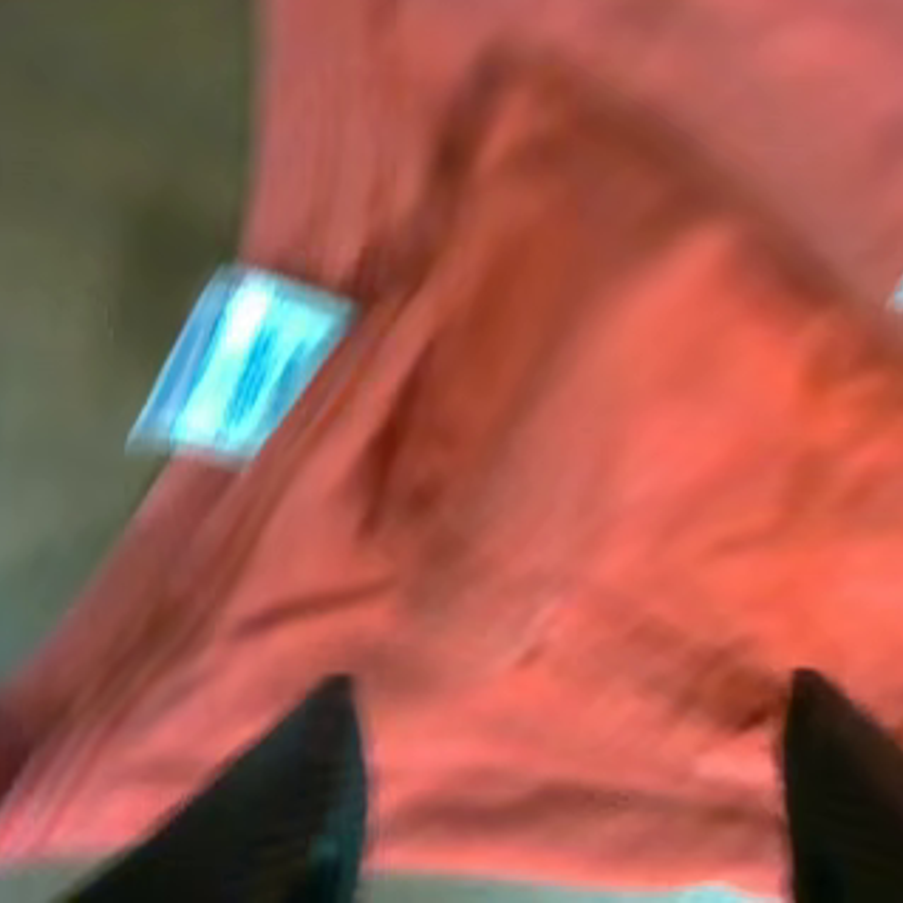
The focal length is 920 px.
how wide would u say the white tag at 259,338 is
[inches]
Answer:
1.0 inches.
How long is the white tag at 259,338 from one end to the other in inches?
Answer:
1.6 inches.
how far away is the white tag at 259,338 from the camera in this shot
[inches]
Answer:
7.4 inches.
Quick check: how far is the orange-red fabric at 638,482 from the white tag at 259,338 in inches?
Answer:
3.5 inches.
